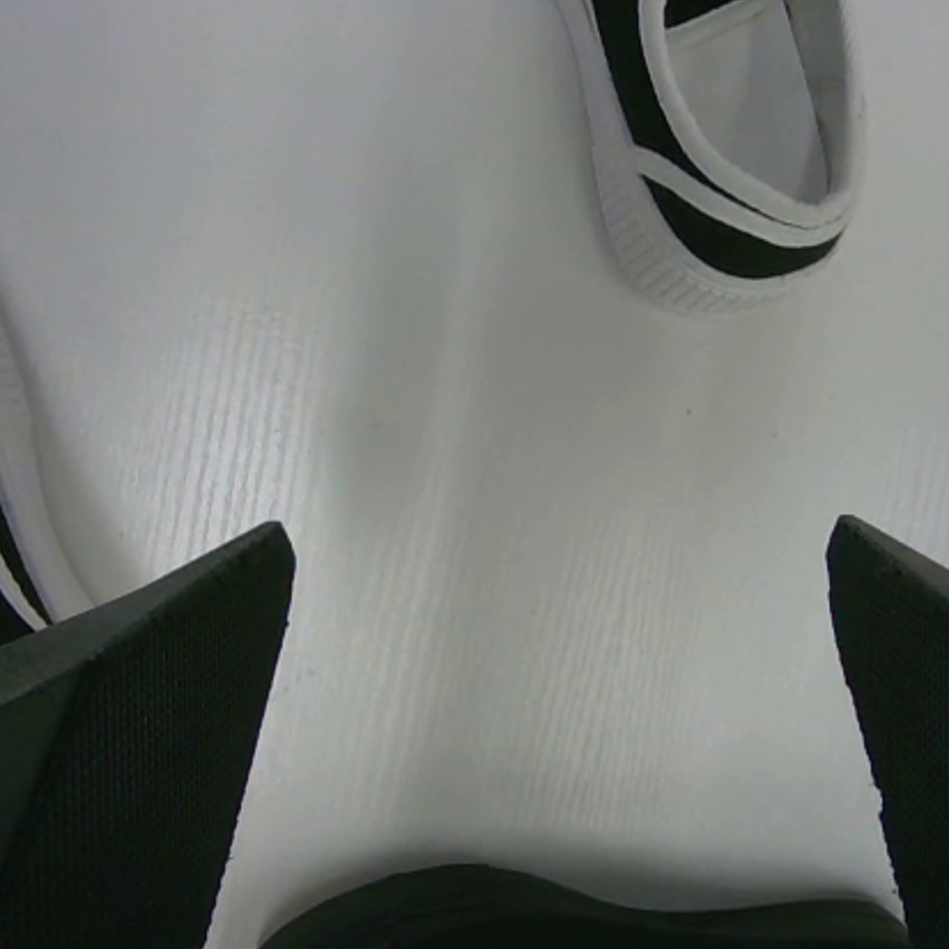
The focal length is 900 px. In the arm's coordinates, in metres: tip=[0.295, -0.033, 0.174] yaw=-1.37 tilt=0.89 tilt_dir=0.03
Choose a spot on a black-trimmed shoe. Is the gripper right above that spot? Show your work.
Black-trimmed shoe: at (444, 917)
Spot straight below the gripper: (463, 477)
Offset right in the image ≈ -0.009 m
Offset up in the image ≈ -0.143 m
Image right, in the arm's axes = (cos(yaw), sin(yaw)) = (cos(-1.37), sin(-1.37)) = (0.199, -0.980)
Image up, in the arm's axes = (-sin(yaw), cos(yaw)) = (0.980, 0.199)
Move = offset right × image right + offset up × image up = -0.009 × (0.199, -0.980) + (-0.143) × (0.980, 0.199) = (-0.142, -0.020) m
Goal = tip + move = (0.295, -0.033) + (-0.142, -0.020) = (0.153, -0.053) m
Length of the move = √((-0.142)² + (-0.020)²) = 0.143 m
Lined up (within 0.02 m)? 0.143 ≥ 0.02, so no
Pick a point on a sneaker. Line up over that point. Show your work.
Sneaker: at (761, 152)
Spot straight below the gripper: (463, 477)
Offset right in the image ≈ 0.103 m
Offset up in the image ≈ 0.113 m
Image right, in the arm's axes = (cos(yaw), sin(yaw)) = (cos(-1.37), sin(-1.37)) = (0.199, -0.980)
Image up, in the arm's axes = (-sin(yaw), cos(yaw)) = (0.980, 0.199)
Move = offset right × image right + offset up × image up = 0.103 × (0.199, -0.980) + 0.113 × (0.980, 0.199) = (0.131, -0.078) m
Goal = tip + move = (0.295, -0.033) + (0.131, -0.078) = (0.426, -0.111) m
Length of the move = √(0.131² + (-0.078)²) = 0.152 m
Lined up already (within 0.02 m)? 0.152 ≥ 0.02, so no
